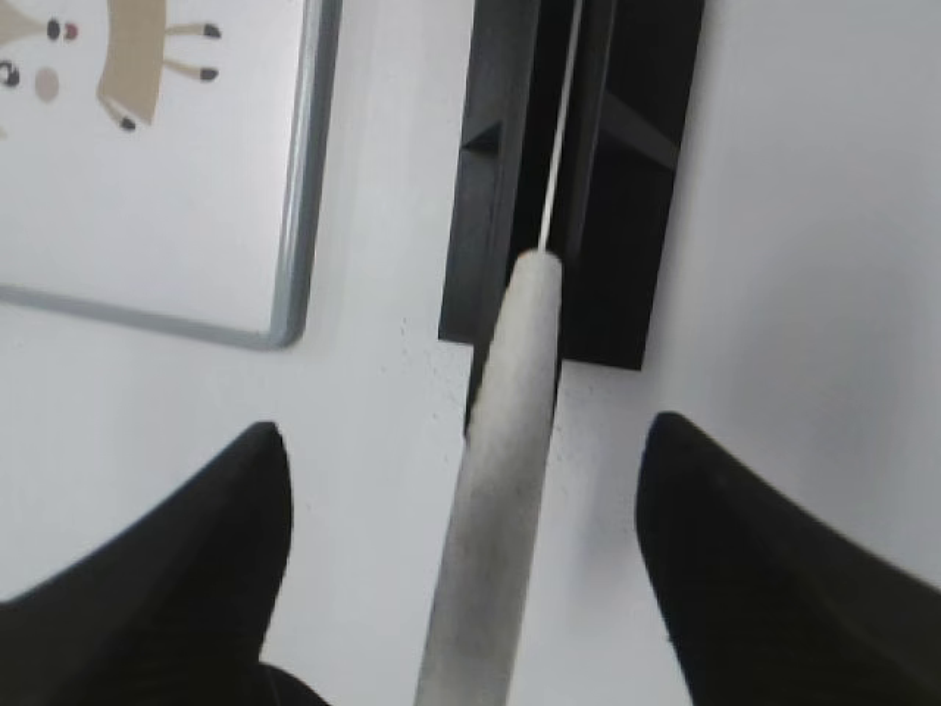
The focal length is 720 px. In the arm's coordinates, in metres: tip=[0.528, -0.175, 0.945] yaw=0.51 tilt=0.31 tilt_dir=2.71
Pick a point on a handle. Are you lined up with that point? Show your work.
Handle: pixel (507, 471)
Where the gripper would land: (477, 452)
Error right in the image ≈ 0.006 m
Error up in the image ≈ -0.003 m
Image right, in the arm's axes = (cos(yaw), sin(yaw)) = (cos(0.51), sin(0.51)) = (0.873, 0.488)
Image up, in the arm's axes = (-sin(yaw), cos(yaw)) = (-0.488, 0.873)
Move = error right · image right + error up · image up = 0.006 · (0.873, 0.488) + (-0.003) · (-0.488, 0.873) = (0.007, 0.000) m
Target = tip + move = (0.528, -0.175) + (0.007, 0.000) = (0.535, -0.175) m
Length of the move = √(0.007² + 0.000²) = 0.007 m
Lined up (within 0.02 m)? 0.007 < 0.02, so yes
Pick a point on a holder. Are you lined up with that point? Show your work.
Holder: pixel (625, 177)
Where the gripper would land: (477, 452)
Error right in the image ≈ 0.031 m
Error up in the image ≈ 0.054 m
Image right, in the arm's axes = (cos(yaw), sin(yaw)) = (cos(0.51), sin(0.51)) = (0.873, 0.488)
Image up, in the arm's axes = (-sin(yaw), cos(yaw)) = (-0.488, 0.873)
Move = error right · image right + error up · image up = 0.031 · (0.873, 0.488) + 0.054 · (-0.488, 0.873) = (0.001, 0.062) m
Target = tip + move = (0.528, -0.175) + (0.001, 0.062) = (0.529, -0.113) m
Length of the move = √(0.001² + 0.062²) = 0.062 m
Lined up (within 0.02 m)? 0.062 ≥ 0.02, so no
